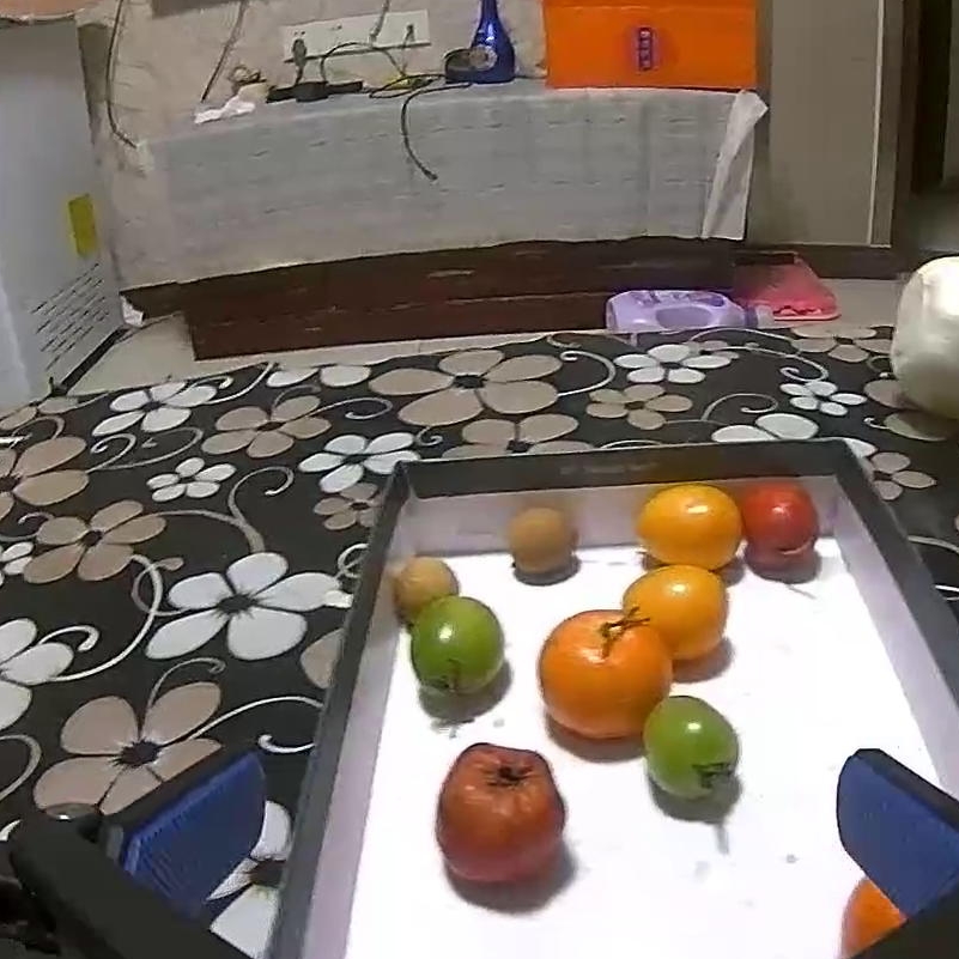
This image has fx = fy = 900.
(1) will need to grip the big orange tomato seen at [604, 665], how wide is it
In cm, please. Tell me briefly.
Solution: Close to 3.8 centimeters.
